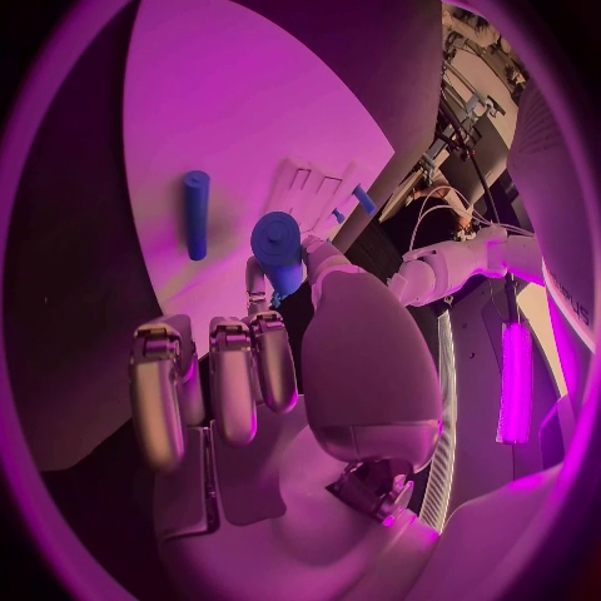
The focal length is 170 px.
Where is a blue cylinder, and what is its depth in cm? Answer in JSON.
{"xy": [197, 213], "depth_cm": 7.8}
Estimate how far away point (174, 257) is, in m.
0.103
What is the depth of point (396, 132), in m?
0.194
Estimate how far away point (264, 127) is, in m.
0.081
